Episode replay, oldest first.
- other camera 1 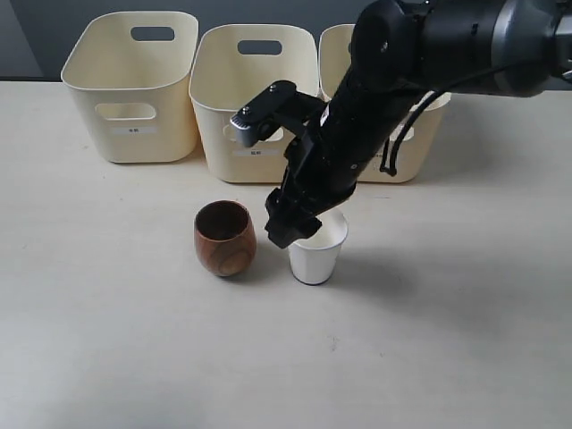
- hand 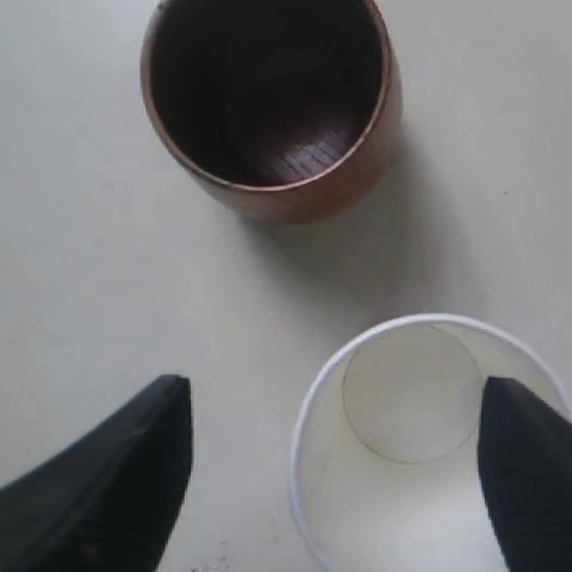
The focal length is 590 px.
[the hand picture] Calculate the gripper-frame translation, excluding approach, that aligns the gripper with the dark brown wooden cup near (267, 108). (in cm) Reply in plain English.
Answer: 2.5 cm left and 4.9 cm up to line up with the dark brown wooden cup near (267, 108).
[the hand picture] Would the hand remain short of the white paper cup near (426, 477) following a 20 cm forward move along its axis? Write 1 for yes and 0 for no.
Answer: 0
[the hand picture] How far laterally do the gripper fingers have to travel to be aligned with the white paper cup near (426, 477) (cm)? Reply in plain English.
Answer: Maybe 3.2 cm right.
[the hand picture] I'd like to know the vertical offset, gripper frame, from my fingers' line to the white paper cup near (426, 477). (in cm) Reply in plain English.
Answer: The white paper cup near (426, 477) is 7.4 cm down.
